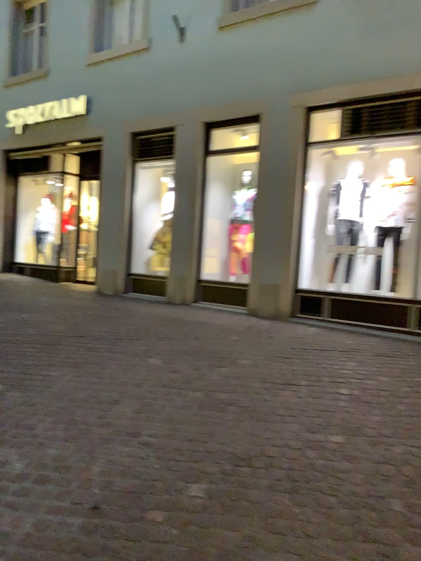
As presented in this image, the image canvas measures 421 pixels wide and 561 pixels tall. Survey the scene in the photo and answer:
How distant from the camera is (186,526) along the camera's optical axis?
1953 millimetres

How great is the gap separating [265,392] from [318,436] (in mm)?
683

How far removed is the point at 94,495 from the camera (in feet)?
7.00

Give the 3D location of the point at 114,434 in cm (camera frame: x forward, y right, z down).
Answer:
(272, -56, 94)

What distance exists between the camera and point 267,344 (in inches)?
182

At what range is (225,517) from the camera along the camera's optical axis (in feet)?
6.60

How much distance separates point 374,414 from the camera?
10.1 feet

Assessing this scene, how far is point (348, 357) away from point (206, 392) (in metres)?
1.57

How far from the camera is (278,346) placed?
14.9ft

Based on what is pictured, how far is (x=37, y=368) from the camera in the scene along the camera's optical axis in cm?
372

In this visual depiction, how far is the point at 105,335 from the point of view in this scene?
473 centimetres

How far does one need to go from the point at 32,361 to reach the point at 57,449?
1.48 meters

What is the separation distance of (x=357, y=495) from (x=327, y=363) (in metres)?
1.89

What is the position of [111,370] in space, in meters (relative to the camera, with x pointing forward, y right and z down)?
(3.76, -0.79, 0.78)

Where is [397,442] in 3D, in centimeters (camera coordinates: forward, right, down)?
(271, 109, 98)

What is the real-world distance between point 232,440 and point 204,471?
0.37 metres

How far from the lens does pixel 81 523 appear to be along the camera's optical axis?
195 centimetres
